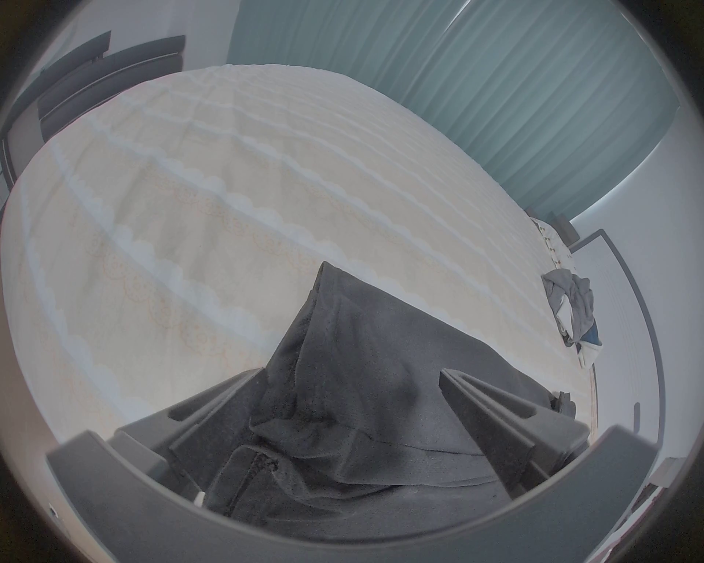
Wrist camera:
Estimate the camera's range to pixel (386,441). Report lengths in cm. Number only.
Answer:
9.2
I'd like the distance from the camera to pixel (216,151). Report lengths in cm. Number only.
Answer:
14.5
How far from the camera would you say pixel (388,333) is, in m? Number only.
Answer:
0.128
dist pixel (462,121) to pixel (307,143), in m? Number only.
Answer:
1.326
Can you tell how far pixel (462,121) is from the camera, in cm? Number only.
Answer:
87.5
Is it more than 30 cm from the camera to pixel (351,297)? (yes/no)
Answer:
No
